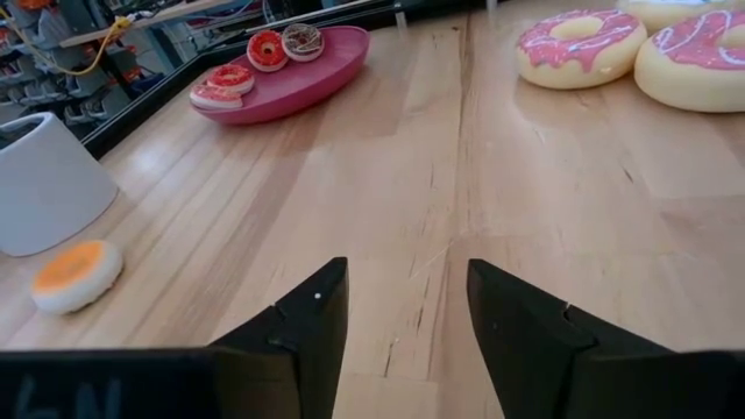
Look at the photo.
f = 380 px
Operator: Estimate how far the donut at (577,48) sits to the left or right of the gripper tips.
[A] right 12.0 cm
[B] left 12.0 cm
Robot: A
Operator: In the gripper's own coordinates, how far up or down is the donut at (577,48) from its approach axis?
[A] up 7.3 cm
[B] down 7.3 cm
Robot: A
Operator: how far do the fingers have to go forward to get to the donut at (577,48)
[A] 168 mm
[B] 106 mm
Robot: A
